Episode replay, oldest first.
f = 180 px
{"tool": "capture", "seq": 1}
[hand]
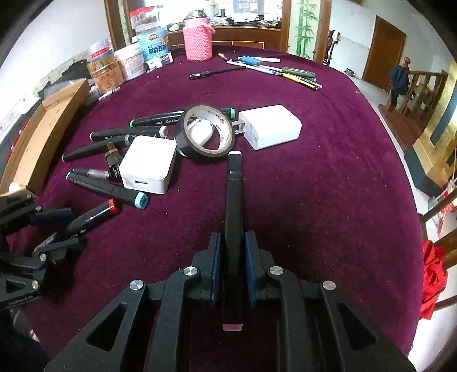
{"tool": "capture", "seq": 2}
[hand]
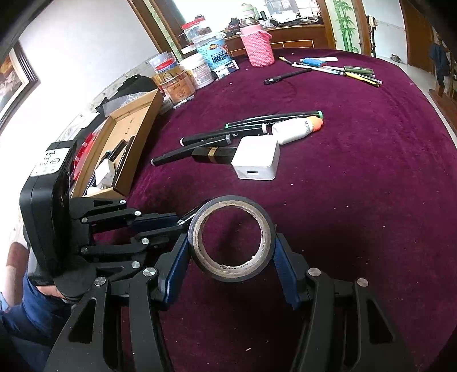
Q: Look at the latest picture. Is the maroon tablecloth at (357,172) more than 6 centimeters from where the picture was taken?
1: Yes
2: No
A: 1
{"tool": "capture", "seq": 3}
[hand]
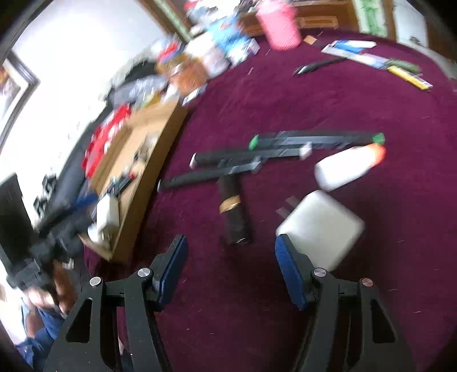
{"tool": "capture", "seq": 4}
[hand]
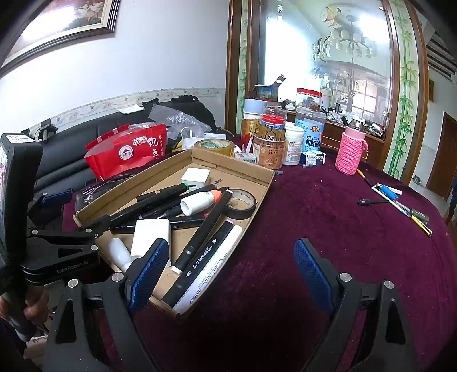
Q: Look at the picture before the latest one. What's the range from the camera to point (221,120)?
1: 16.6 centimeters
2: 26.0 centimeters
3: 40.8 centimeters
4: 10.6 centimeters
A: 2
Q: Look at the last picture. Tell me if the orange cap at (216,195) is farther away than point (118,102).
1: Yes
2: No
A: 2
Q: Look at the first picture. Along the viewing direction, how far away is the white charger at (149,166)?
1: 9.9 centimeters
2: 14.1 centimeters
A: 2
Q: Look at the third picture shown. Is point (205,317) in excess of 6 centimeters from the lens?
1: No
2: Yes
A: 2
